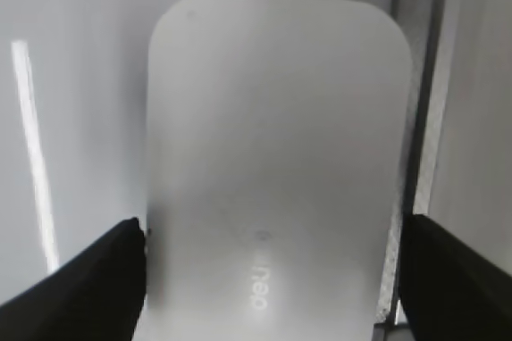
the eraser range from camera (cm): 11.3
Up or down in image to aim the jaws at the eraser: up
